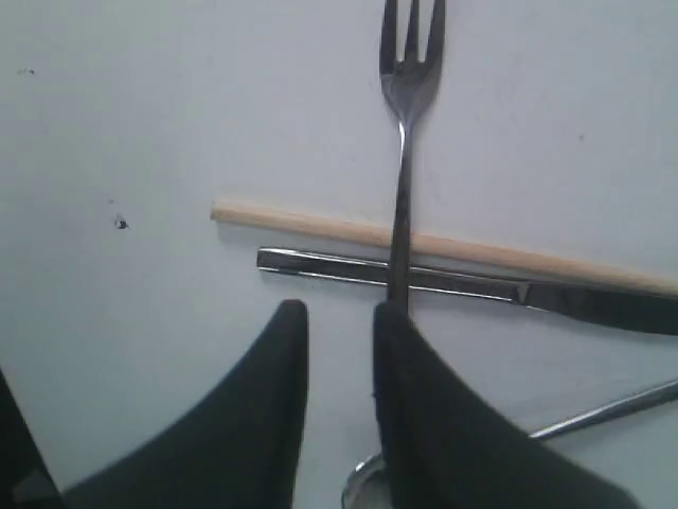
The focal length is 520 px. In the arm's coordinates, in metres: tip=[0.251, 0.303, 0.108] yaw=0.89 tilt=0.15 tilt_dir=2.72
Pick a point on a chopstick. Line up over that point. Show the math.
Chopstick: pixel (457, 248)
Spot straight below the gripper: (342, 261)
Gap right in the image ≈ 0.049 m
Gap up in the image ≈ 0.008 m
Image right, in the arm's axes = (cos(yaw), sin(yaw)) = (cos(0.89), sin(0.89)) = (0.629, 0.777)
Image up, in the arm's axes = (-sin(yaw), cos(yaw)) = (-0.777, 0.629)
Move = gap right × image right + gap up × image up = 0.049 × (0.629, 0.777) + 0.008 × (-0.777, 0.629) = (0.025, 0.043) m
New position = tip + move = (0.251, 0.303) + (0.025, 0.043) = (0.276, 0.346) m
Distance to move = √(0.025² + 0.043²) = 0.050 m
Lined up already (within 0.02 m)? 0.050 ≥ 0.02, so no
